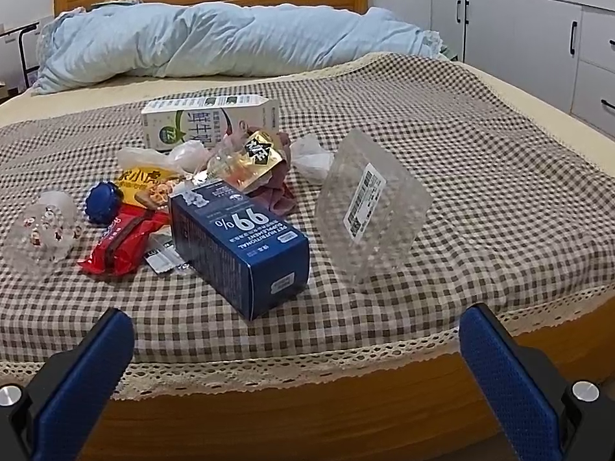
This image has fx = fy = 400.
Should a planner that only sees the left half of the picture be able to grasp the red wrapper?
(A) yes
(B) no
(A)
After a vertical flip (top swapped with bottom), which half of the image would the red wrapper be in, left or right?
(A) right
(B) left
(B)
